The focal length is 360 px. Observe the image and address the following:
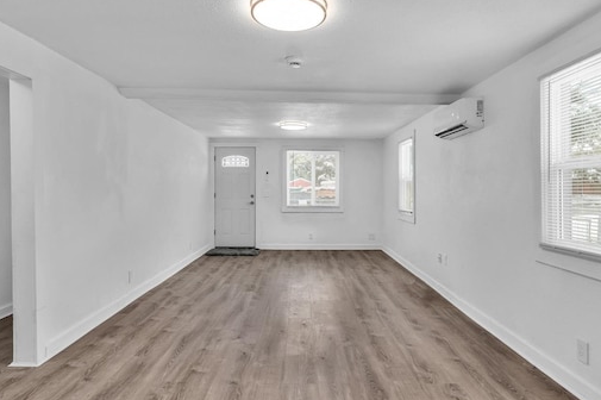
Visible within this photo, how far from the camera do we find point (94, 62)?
3057 millimetres

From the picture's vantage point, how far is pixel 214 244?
7.50 metres

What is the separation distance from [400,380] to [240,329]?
4.97ft

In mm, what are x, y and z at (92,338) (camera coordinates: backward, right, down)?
(-3123, -1733, 1155)

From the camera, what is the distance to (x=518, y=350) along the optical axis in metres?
2.74

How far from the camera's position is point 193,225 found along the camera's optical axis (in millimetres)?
6407

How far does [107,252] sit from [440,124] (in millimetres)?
3707

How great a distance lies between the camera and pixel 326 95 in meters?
3.80

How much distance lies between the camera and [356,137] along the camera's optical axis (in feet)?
23.4

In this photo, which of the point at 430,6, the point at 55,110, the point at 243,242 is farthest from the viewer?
the point at 243,242

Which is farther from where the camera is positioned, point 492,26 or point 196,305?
point 196,305

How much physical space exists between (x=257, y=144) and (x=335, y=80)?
4148 mm

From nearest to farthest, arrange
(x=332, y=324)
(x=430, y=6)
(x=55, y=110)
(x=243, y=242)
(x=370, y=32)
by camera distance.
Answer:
(x=430, y=6) → (x=370, y=32) → (x=55, y=110) → (x=332, y=324) → (x=243, y=242)

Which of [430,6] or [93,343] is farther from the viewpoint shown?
[93,343]

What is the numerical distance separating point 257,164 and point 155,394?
545cm

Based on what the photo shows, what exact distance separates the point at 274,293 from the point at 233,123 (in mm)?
2735

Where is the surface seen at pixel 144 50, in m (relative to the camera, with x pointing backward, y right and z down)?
(-2.76, -1.18, -1.14)

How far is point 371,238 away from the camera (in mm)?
7493

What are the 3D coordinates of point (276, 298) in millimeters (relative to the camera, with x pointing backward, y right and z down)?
(-4226, -268, 1137)

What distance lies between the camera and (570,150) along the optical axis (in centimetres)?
224

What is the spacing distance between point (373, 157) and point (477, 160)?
13.3ft

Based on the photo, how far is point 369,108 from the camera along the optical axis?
451 cm

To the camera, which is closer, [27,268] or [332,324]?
[27,268]
